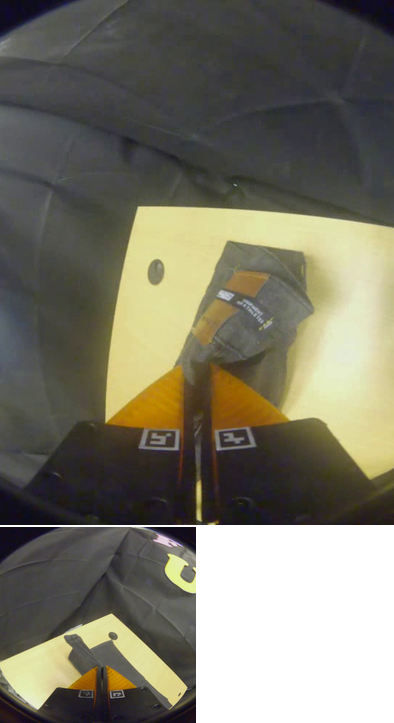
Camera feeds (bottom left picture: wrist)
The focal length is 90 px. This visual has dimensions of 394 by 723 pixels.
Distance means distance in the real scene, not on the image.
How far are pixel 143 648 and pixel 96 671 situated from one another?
1.756 feet

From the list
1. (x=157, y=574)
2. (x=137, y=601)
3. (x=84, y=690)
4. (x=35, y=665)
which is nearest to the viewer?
(x=84, y=690)

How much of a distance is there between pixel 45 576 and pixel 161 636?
105.9 cm

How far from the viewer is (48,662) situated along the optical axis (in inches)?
12.77

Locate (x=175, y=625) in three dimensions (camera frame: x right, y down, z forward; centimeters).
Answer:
(56.3, 0.1, 44.6)

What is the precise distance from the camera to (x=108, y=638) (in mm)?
519

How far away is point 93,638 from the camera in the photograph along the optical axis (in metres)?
0.49

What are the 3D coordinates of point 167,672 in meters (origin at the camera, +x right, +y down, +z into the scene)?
(0.529, 0.418, 0.400)

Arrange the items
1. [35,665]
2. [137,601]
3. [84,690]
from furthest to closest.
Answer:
[137,601]
[35,665]
[84,690]

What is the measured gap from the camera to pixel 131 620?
0.75 m

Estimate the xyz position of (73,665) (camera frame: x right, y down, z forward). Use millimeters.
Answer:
(-118, 209, 352)

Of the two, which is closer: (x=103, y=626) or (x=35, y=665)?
(x=35, y=665)

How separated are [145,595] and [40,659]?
842 millimetres

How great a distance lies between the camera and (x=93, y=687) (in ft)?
0.23

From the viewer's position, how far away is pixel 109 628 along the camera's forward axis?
583mm

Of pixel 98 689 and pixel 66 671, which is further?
pixel 66 671

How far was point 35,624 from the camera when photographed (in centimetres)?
74.0

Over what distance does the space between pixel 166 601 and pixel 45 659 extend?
2.774 ft

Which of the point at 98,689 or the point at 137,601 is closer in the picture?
the point at 98,689

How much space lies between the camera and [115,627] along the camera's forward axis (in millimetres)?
602

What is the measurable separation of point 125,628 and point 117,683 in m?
0.59

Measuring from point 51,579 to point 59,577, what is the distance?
75mm

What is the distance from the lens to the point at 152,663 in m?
0.45
